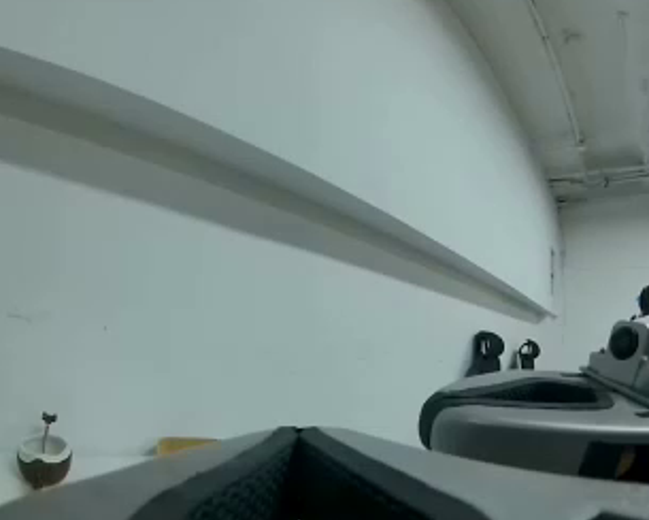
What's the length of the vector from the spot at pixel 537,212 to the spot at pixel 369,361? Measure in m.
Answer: roughly 2.654 m
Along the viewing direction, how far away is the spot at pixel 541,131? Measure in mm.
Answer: roughly 2774 mm
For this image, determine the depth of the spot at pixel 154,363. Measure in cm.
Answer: roughly 65.2 cm
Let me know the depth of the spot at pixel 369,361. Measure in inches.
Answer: roughly 46.3 in
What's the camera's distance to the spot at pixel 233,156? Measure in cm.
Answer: roughly 74.5 cm
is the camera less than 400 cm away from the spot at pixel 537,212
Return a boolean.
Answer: true
